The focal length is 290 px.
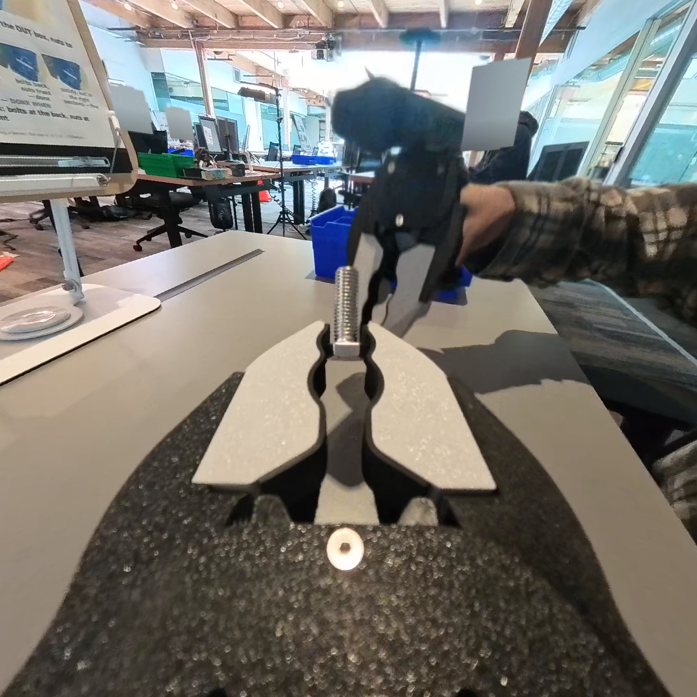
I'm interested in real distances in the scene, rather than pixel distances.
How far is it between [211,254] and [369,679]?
71.3 cm

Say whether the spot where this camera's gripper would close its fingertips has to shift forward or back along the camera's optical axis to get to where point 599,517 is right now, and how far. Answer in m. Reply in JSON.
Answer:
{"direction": "forward", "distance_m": 0.066}

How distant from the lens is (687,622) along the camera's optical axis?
0.16 metres

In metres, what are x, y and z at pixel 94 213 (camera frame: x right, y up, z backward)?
(-3.149, 1.679, -3.631)

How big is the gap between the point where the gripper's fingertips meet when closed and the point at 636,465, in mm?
290

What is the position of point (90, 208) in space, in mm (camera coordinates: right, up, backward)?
(-3162, 1722, -3590)

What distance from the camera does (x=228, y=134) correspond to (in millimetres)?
3211

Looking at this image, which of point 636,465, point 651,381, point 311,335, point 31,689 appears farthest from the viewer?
point 651,381

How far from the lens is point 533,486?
0.06m

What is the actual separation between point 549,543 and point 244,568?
0.180ft

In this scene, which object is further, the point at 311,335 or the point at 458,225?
the point at 458,225

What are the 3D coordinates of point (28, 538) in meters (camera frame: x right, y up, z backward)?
(-0.190, -0.113, -0.173)

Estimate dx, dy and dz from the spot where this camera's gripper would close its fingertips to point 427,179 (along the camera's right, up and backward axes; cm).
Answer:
(5.9, 11.4, -7.0)

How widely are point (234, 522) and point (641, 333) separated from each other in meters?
3.03

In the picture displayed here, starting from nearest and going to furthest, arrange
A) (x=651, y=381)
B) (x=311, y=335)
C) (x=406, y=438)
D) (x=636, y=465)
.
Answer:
1. (x=406, y=438)
2. (x=311, y=335)
3. (x=636, y=465)
4. (x=651, y=381)

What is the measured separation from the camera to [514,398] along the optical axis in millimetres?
312

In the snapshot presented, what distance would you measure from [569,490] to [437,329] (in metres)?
0.25

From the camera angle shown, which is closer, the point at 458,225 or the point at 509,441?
the point at 509,441

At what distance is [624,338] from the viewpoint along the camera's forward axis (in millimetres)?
2066

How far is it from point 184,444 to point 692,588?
0.969ft

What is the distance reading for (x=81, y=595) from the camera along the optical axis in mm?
47

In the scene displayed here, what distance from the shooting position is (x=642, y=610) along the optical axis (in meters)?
0.17

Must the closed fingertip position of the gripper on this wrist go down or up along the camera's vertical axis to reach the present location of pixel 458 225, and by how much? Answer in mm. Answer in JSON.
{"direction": "up", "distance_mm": 78}

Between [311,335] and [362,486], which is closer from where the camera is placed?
[311,335]

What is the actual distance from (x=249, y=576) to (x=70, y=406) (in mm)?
313

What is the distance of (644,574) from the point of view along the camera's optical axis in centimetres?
18.1

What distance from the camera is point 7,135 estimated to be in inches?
10.71
